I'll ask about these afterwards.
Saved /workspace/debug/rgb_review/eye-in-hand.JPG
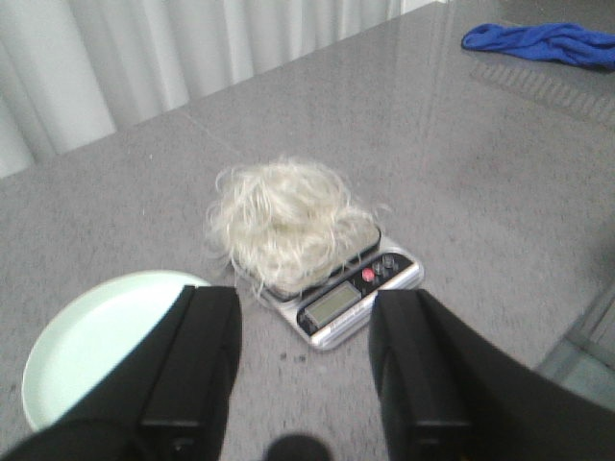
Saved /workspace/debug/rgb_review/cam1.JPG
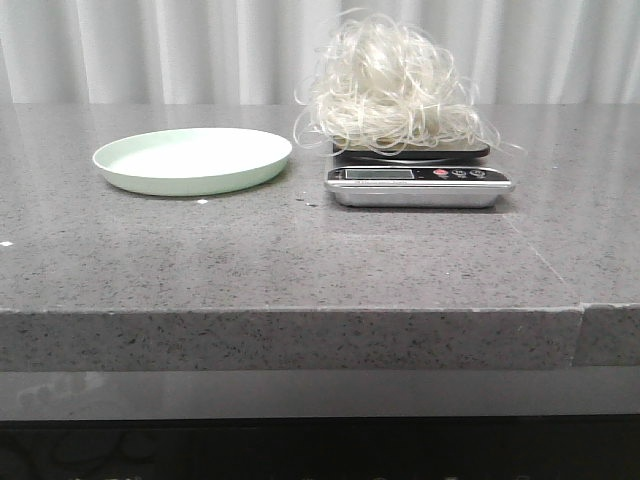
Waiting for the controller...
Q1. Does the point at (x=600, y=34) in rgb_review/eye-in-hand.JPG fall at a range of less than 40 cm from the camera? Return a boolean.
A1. False

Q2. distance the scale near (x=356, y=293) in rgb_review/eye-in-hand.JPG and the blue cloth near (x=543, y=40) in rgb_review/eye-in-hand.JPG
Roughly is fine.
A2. Approximately 68 cm.

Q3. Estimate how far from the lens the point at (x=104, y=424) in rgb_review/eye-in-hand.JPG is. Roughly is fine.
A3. Approximately 7 cm.

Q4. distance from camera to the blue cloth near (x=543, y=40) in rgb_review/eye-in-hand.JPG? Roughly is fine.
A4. Approximately 87 cm.

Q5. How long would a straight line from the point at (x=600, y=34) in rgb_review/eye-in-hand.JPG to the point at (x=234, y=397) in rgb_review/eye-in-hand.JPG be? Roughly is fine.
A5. Approximately 85 cm.

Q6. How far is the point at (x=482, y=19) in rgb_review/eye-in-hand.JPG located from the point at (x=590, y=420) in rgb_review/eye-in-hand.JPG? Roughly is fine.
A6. Approximately 108 cm.

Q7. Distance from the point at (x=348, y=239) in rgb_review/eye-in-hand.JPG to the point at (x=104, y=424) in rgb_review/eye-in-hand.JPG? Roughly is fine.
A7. Approximately 43 cm.

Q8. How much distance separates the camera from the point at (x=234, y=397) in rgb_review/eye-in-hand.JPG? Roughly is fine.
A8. Approximately 41 cm.

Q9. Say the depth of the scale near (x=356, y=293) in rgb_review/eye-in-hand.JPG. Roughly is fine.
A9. Approximately 46 cm.

